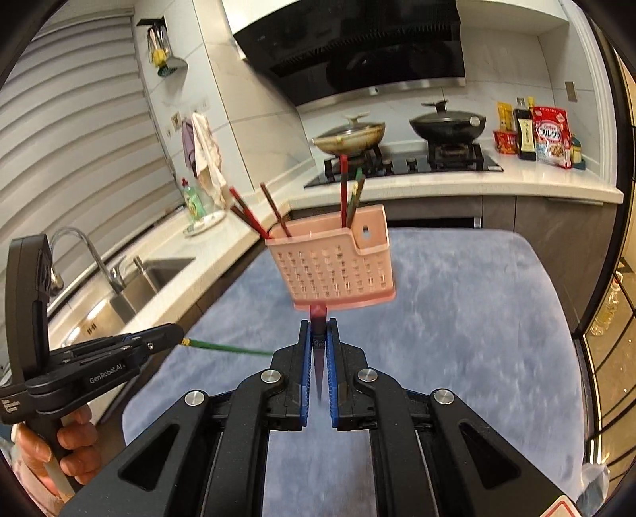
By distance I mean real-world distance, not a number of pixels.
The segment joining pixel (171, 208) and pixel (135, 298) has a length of 50.5 cm.
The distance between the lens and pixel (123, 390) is 34.5 cm.
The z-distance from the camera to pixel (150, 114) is 83.9 cm.
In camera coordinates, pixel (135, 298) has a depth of 75.1 cm.
